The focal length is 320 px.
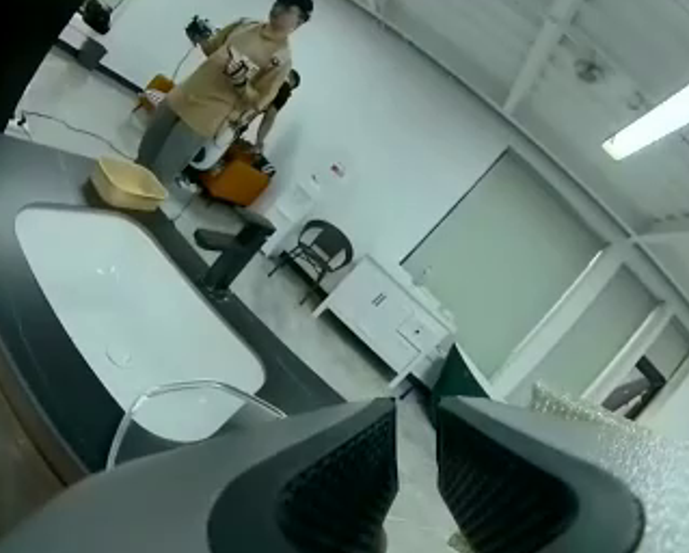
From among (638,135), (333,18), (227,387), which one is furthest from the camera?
(333,18)

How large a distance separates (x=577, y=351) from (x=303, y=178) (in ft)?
11.695

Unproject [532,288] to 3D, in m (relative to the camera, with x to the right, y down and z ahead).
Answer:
(2.031, 0.167, 3.179)

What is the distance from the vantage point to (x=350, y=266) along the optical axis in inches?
137.00

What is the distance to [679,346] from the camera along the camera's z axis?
2.745 m

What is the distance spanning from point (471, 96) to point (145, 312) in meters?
3.734

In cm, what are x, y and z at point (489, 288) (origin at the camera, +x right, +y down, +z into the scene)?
(154.3, 15.1, 328.2)

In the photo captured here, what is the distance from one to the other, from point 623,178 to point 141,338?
11.944 feet

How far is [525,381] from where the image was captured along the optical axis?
10.534 ft

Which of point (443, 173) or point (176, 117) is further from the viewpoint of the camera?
point (443, 173)

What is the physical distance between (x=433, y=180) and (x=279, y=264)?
1.822m

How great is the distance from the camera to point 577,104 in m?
2.099

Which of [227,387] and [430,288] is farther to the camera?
[430,288]

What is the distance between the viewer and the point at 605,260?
9.462 ft

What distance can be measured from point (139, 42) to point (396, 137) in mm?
3457

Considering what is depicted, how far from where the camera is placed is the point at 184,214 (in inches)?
105.57

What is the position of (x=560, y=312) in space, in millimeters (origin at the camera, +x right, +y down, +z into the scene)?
(2314, 443, 3051)

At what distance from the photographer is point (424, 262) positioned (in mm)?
3409

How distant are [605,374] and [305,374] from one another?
3937 millimetres

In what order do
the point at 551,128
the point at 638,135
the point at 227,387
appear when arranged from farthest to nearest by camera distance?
the point at 551,128
the point at 638,135
the point at 227,387

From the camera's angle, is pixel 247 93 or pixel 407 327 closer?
pixel 247 93

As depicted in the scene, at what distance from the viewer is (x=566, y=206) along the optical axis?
3.025 m

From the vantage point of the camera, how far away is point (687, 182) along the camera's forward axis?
5.332 feet
